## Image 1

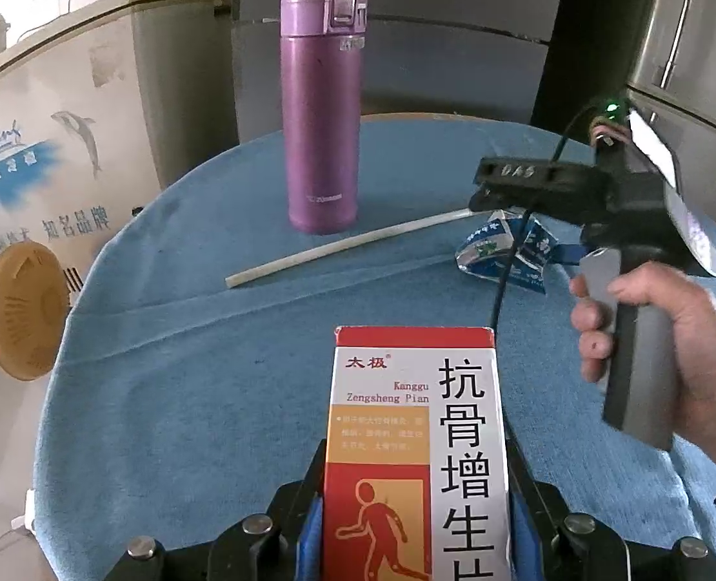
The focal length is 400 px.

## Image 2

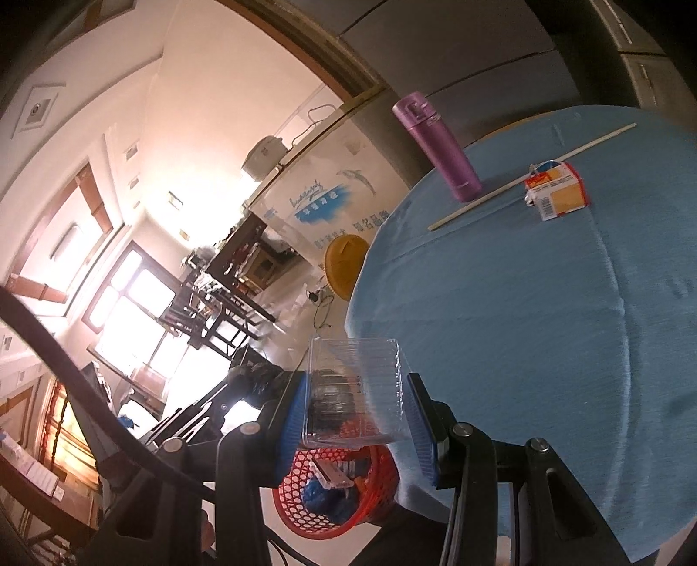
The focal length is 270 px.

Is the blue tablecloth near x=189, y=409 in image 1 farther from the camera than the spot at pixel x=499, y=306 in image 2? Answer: no
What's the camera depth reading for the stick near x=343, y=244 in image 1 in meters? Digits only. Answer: 0.338
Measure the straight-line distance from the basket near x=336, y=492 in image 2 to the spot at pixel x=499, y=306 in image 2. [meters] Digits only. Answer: 0.398
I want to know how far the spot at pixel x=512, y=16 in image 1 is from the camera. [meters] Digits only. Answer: 0.551
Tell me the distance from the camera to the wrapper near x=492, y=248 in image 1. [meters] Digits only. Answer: 0.310
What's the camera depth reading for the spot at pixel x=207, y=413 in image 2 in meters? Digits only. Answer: 0.176
